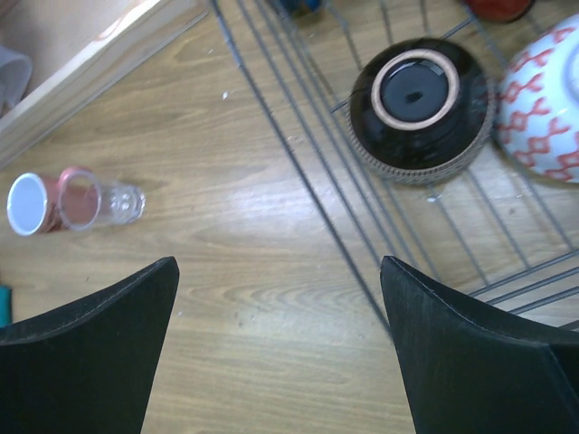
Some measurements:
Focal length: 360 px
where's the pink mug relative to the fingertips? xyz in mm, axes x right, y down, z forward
(-282, -45, 249)

